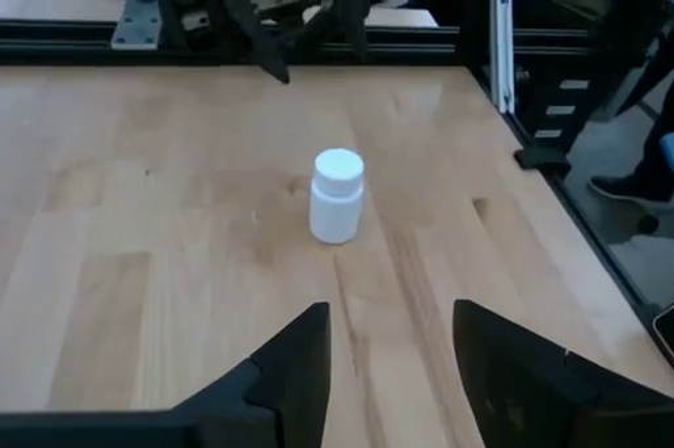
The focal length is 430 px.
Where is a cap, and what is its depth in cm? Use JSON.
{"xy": [338, 164], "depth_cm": 31.1}
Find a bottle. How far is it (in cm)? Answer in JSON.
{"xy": [336, 191], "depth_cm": 31.0}
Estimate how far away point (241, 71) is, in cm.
50.9
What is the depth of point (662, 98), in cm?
159.0
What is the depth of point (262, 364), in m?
0.071
